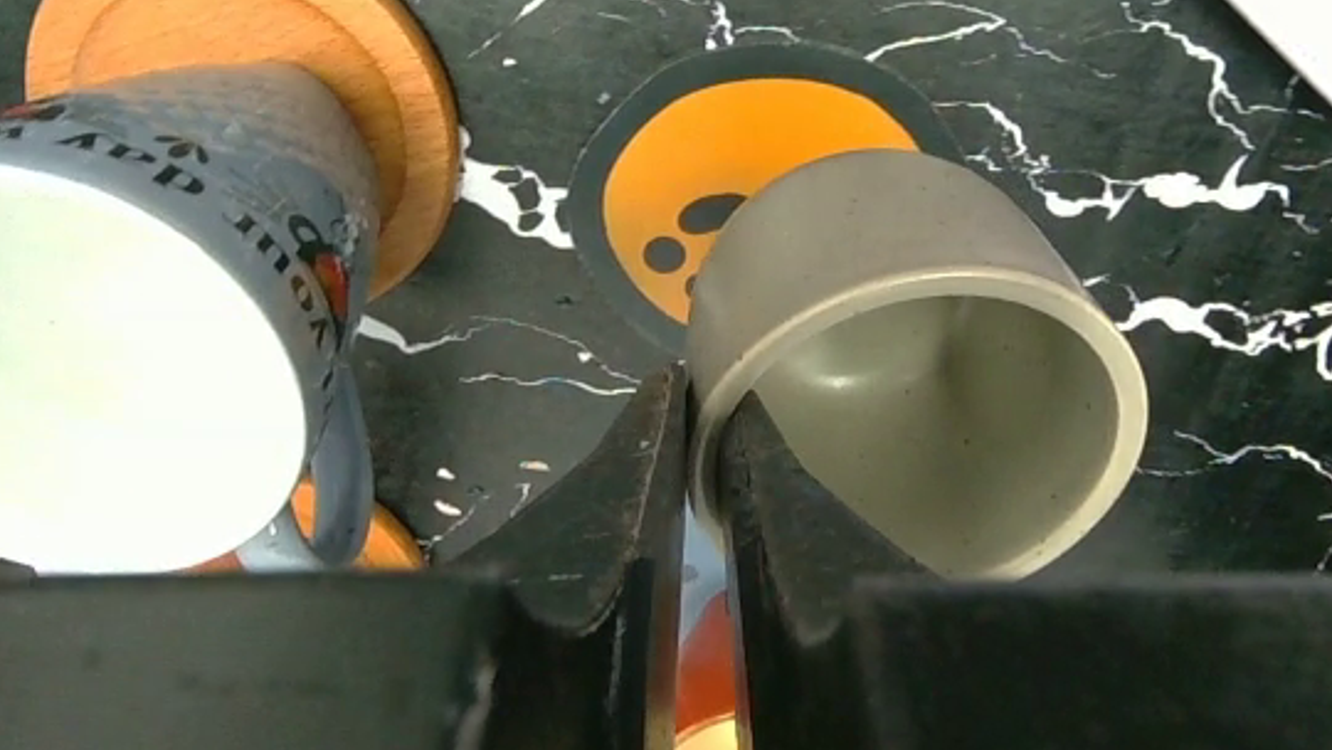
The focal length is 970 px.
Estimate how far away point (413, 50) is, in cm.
19.8
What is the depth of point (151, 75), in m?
0.16
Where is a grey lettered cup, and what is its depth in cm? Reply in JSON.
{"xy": [161, 233], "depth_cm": 12.2}
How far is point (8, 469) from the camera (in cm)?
14.2
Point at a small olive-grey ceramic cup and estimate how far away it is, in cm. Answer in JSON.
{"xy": [936, 366], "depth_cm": 18.5}
